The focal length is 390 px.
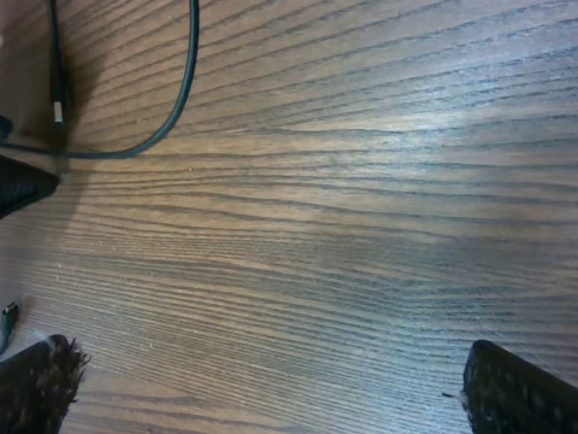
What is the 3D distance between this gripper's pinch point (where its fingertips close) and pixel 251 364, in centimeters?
14.0

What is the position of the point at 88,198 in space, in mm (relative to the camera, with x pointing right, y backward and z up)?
(-136, -260, 13)

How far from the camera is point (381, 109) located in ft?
0.556

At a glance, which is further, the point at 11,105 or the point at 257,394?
the point at 11,105

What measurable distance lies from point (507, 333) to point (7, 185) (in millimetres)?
272

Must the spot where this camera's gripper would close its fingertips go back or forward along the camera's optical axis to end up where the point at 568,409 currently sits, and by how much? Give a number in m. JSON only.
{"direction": "back", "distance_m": 0.030}

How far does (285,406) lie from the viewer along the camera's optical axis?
21.9 centimetres

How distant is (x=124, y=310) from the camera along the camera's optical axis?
264 millimetres

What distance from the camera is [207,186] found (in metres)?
0.216

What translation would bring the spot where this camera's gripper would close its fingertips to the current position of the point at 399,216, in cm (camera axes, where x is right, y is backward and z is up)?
(5.2, -7.9, 3.5)

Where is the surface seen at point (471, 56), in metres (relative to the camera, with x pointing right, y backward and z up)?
(0.070, -0.152, 0.062)

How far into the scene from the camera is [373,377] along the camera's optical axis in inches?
7.58

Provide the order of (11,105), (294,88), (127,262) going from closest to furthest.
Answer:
(294,88), (127,262), (11,105)

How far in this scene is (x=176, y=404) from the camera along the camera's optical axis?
0.257 m

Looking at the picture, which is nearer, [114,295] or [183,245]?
[183,245]

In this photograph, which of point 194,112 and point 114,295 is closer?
point 194,112

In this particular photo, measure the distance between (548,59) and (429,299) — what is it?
104 millimetres

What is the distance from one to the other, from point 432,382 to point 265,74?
0.542 feet

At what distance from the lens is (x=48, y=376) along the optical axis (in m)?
0.080

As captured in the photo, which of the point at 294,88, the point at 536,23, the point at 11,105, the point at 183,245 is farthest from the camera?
the point at 11,105

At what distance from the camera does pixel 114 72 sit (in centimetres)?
23.1

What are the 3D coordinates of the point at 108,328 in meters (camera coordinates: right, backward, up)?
(-0.128, -0.274, -0.079)

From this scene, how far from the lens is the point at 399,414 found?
0.625 feet

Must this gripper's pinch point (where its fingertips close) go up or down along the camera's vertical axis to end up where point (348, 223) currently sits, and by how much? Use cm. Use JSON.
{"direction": "up", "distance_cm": 3.1}

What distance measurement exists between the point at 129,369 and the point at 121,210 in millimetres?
115

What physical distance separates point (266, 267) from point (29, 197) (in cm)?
16.5

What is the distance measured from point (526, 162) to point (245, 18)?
0.462ft
